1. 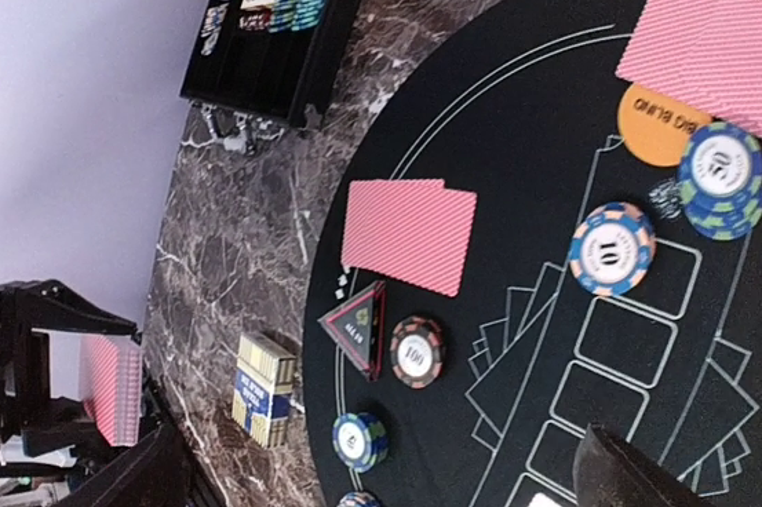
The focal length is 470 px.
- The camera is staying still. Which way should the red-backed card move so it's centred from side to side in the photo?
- Left
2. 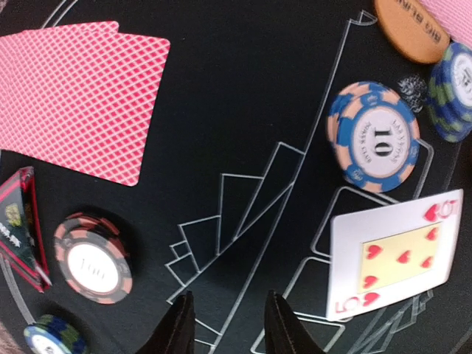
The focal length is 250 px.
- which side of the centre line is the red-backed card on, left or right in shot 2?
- Left
